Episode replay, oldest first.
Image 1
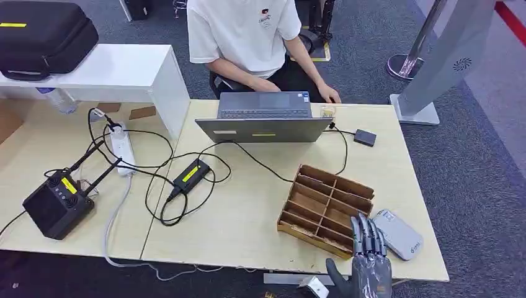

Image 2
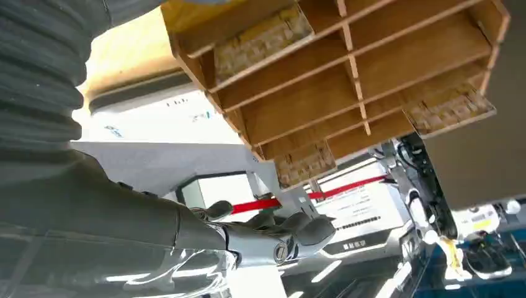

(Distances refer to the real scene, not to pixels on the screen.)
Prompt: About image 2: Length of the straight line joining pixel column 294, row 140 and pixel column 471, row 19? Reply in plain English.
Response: distance from pixel column 294, row 140 to pixel column 471, row 19 is roughly 169 millimetres

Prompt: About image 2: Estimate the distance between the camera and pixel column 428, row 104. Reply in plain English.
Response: Along the camera's viewing axis, pixel column 428, row 104 is 223 millimetres out.

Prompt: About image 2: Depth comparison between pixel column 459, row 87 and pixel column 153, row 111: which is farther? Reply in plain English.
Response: Looking at pixel column 459, row 87 and pixel column 153, row 111, the one further back is pixel column 153, row 111.

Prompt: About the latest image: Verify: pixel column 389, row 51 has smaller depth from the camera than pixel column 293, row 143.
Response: Yes.

